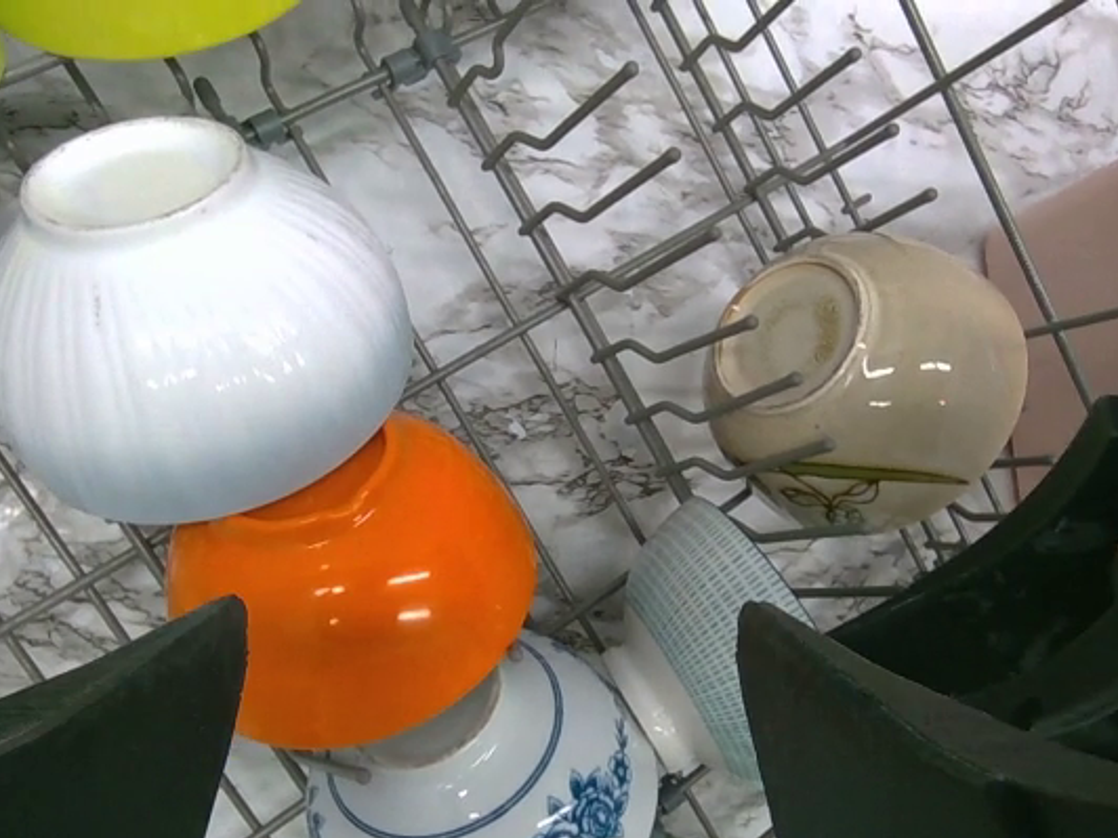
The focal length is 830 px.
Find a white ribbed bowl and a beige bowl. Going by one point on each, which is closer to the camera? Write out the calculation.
White ribbed bowl: pixel (196, 337), depth ≈ 19.1 cm
Beige bowl: pixel (906, 347), depth ≈ 26.5 cm
Comparison: 19.1 < 26.5
Closer: white ribbed bowl
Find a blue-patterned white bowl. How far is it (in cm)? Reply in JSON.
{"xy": [494, 830], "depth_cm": 22.3}
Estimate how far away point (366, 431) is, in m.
0.22
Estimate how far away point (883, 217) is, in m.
0.40
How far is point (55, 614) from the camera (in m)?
0.30
